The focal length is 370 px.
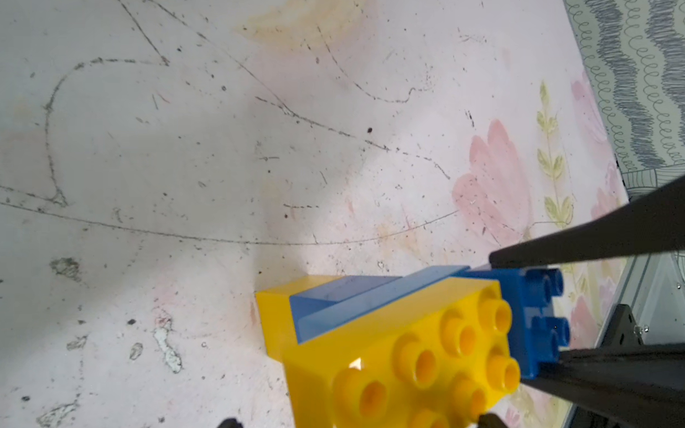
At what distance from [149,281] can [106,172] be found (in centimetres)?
4.5

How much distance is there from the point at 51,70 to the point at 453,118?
0.799ft

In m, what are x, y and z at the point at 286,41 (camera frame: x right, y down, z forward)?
(-0.030, -0.090, 0.213)

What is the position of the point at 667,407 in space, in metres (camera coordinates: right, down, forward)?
(0.081, 0.045, 0.087)

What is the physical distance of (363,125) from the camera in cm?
23.8

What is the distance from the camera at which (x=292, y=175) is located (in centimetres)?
20.6

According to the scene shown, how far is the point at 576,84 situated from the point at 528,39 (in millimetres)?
105

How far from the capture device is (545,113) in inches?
14.72

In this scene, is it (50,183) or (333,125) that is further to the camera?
(333,125)

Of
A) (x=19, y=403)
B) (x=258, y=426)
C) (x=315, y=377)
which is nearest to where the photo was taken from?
(x=315, y=377)

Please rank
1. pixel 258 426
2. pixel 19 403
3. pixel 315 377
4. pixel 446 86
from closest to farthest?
pixel 315 377
pixel 19 403
pixel 258 426
pixel 446 86

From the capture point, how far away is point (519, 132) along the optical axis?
34.1cm

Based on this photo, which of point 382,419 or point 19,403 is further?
point 19,403

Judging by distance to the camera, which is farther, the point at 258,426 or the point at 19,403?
the point at 258,426

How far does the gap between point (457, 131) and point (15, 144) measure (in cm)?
25.9

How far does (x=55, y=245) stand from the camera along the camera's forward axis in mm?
147

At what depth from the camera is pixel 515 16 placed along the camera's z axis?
358 millimetres

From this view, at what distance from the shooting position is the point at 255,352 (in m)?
0.18

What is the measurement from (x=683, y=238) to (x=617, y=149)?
585mm

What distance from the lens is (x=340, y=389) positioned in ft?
0.25

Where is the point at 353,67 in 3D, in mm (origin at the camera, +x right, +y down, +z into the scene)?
(8, -86, 239)

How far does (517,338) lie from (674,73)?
54.3 centimetres

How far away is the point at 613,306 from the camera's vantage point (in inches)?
16.62
